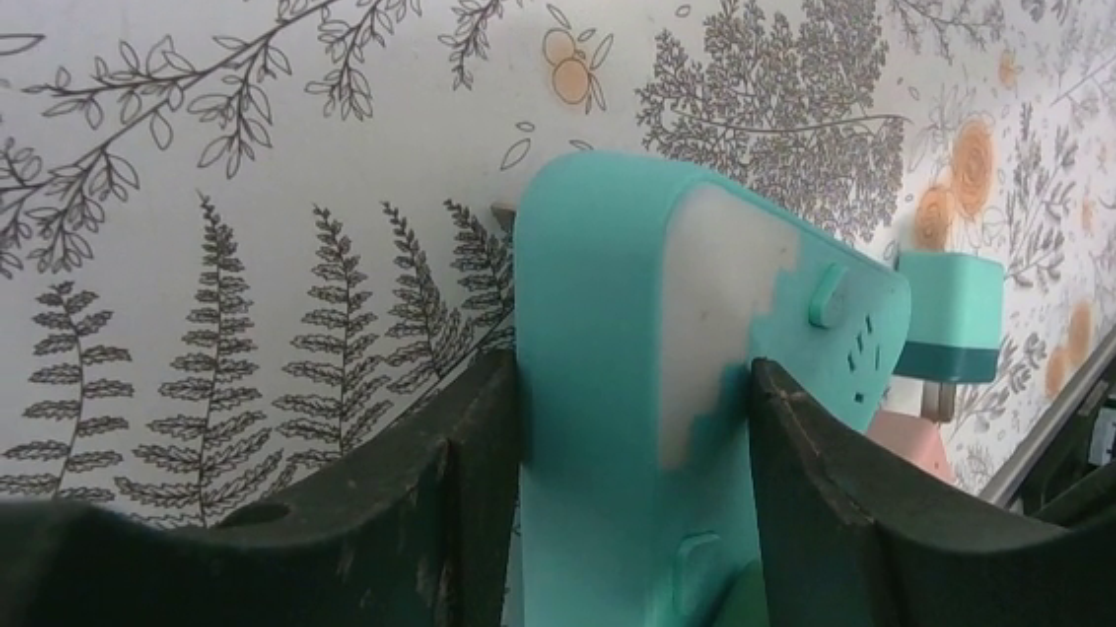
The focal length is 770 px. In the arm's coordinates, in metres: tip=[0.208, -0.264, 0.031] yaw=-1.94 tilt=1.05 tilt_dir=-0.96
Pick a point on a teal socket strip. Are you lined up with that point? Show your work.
Teal socket strip: pixel (610, 448)
Where the gripper would land if lowered straight down: (629, 370)
Gap right in the picture: about -0.016 m
Gap up in the picture: about -0.011 m
Picture right, in the arm's axes = (cos(yaw), sin(yaw)) = (cos(-1.94), sin(-1.94)) = (-0.361, -0.933)
Picture up, in the arm's axes = (-sin(yaw), cos(yaw)) = (0.933, -0.361)
Move = gap right * picture right + gap up * picture up = -0.016 * (-0.361, -0.933) + (-0.011) * (0.933, -0.361) = (-0.004, 0.019) m
New position = tip + move = (0.208, -0.264) + (-0.004, 0.019) = (0.204, -0.245) m
Length of the move = sqrt((-0.004)^2 + 0.019^2) = 0.019 m
Lined up (within 0.02 m)? 0.019 < 0.02, so yes
